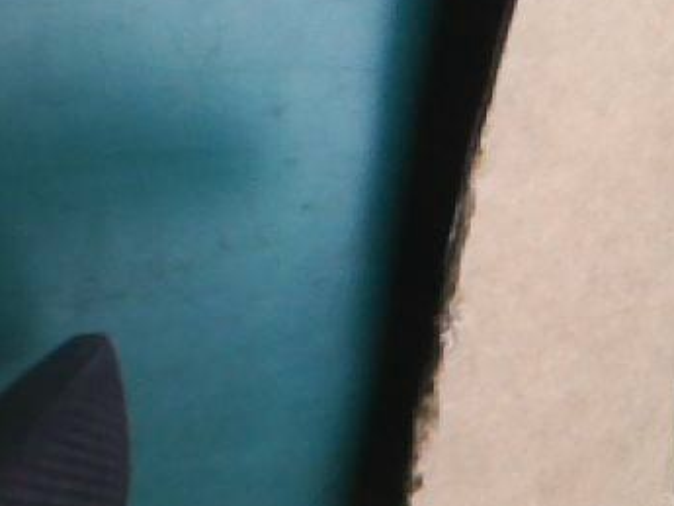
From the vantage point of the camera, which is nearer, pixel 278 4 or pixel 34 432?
pixel 34 432

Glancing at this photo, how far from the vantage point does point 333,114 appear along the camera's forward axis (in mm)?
157

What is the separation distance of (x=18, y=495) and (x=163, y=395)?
0.063m

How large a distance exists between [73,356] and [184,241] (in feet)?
0.133

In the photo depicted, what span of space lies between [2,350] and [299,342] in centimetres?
4.9

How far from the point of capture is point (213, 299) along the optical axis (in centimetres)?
15.6

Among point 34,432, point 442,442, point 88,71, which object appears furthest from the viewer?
point 442,442

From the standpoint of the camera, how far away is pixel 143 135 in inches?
5.53

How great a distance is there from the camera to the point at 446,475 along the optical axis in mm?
194

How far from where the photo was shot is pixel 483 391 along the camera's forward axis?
193 mm

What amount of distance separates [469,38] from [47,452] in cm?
10.2

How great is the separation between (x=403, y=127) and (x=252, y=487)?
67mm

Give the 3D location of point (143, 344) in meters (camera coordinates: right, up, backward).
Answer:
(-0.029, -0.014, -0.152)

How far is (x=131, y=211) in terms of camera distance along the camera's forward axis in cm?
14.3

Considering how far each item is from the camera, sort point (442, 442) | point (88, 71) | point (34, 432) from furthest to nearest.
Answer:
point (442, 442) → point (88, 71) → point (34, 432)

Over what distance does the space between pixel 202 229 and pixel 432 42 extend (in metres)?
0.051

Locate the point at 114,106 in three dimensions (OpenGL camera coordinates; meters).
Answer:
(-0.031, 0.021, -0.137)

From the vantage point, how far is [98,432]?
113mm

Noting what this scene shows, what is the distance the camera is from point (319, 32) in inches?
5.92

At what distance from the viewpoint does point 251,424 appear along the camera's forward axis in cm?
16.9

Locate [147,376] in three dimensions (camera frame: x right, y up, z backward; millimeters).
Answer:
(-29, -19, -154)

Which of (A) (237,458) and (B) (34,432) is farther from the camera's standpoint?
(A) (237,458)

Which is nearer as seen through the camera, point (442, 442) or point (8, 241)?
point (8, 241)
